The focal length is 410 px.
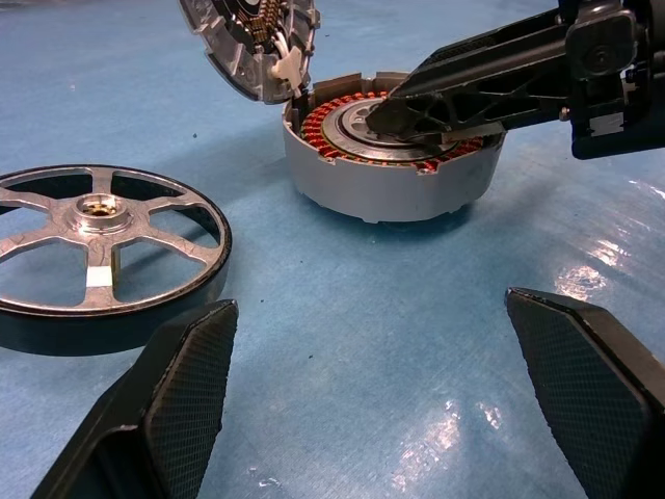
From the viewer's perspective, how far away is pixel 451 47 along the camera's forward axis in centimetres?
15.3

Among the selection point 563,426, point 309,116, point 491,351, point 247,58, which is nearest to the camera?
point 563,426

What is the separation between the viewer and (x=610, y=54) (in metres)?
0.105

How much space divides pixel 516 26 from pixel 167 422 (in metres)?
0.159

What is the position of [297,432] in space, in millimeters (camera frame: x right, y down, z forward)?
(-10, 49, 112)

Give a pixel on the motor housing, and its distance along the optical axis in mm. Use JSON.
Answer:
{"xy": [390, 156], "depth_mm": 158}

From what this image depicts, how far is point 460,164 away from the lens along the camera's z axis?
14.9cm

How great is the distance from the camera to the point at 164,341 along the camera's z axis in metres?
0.075

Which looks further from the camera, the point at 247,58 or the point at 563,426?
the point at 247,58

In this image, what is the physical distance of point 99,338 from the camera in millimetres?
105

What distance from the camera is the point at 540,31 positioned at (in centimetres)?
12.1

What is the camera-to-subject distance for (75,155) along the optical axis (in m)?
0.208

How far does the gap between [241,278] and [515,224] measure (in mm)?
119

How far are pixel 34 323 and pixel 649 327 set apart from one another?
0.189 m

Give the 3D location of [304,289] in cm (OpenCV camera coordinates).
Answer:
(-1.1, 1.3, 14.8)

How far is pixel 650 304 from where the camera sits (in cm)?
14.9

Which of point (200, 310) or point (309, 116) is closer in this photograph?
point (200, 310)

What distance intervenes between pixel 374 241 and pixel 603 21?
0.325ft
